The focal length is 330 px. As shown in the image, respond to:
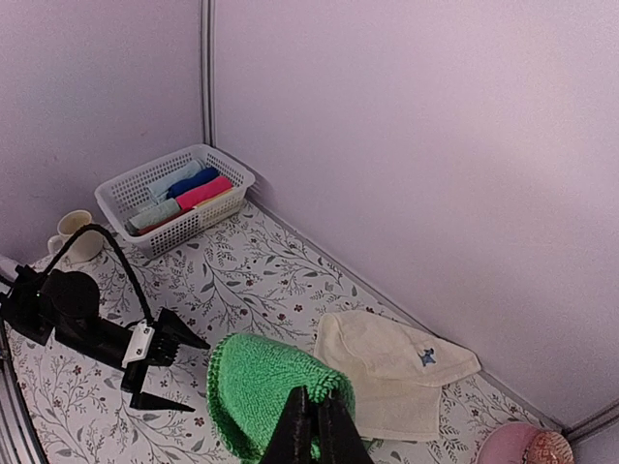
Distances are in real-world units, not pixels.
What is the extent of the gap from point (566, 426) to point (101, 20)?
1.312 metres

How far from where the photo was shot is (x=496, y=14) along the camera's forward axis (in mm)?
314

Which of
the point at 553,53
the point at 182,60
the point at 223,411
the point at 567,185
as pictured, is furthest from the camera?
the point at 182,60

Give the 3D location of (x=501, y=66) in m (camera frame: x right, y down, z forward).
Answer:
(0.253, -0.218, 0.347)

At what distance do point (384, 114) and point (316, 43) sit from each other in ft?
0.622

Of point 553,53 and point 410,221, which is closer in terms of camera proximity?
point 553,53

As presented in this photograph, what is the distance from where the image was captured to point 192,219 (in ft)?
2.288

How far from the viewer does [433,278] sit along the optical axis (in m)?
0.585

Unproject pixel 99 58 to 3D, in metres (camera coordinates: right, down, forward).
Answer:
(-0.475, -0.390, 0.570)

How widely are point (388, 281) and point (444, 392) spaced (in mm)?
256

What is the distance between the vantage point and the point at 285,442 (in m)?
0.063

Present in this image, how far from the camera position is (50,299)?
10.84 inches

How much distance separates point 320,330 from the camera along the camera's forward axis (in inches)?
23.90

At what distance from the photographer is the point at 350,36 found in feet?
1.588

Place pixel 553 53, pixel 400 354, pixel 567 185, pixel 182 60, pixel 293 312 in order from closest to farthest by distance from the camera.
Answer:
pixel 553 53 → pixel 567 185 → pixel 400 354 → pixel 293 312 → pixel 182 60

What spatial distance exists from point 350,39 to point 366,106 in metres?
0.121

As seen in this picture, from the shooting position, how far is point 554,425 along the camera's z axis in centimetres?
46.3

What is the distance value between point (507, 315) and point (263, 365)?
54.1 cm

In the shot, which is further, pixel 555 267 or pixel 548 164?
pixel 555 267

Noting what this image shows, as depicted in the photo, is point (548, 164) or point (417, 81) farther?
point (417, 81)

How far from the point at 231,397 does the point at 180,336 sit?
342mm

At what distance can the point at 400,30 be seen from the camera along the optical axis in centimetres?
42.1

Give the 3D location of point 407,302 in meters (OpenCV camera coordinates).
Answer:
(0.204, 0.148, 0.660)
